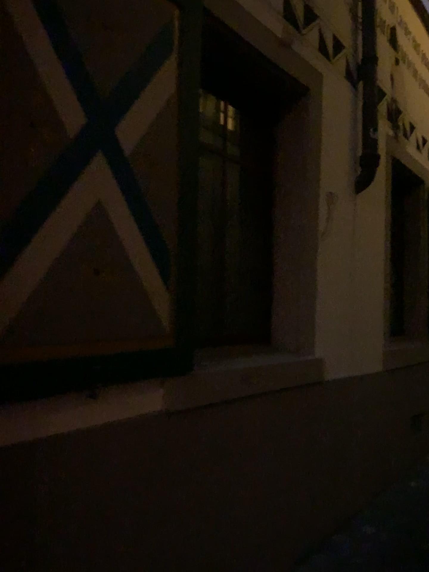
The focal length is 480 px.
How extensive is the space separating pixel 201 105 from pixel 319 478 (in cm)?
223

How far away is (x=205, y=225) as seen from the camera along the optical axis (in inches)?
92.6

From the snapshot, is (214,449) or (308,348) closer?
(214,449)

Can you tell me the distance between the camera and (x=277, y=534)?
2.35m

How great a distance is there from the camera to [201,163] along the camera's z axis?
7.68 feet

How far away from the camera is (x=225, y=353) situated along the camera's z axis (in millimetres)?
2299

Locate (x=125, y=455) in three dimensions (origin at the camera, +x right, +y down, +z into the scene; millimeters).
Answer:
(-296, 589, 1594)

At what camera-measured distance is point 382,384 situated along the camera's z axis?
3561 mm

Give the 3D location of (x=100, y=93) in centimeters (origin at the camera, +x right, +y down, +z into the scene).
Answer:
(-36, -59, 151)

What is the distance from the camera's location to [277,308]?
2.71 metres

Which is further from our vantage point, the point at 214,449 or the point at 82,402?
the point at 214,449

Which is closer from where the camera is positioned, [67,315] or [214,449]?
[67,315]

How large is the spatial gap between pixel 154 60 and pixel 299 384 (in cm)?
173

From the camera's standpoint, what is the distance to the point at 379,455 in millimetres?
3504

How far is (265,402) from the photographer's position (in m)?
2.30

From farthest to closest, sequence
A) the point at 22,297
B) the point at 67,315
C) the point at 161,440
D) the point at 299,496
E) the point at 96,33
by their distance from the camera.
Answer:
the point at 299,496 → the point at 161,440 → the point at 96,33 → the point at 67,315 → the point at 22,297

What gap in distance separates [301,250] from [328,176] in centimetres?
57

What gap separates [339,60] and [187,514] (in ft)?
9.09

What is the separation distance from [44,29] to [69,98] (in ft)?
0.63

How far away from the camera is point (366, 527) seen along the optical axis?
283 cm

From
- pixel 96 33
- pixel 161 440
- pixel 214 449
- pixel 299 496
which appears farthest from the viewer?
pixel 299 496

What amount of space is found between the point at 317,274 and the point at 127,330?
153cm

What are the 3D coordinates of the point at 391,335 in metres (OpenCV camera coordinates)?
(1.64, 0.51, 4.41)
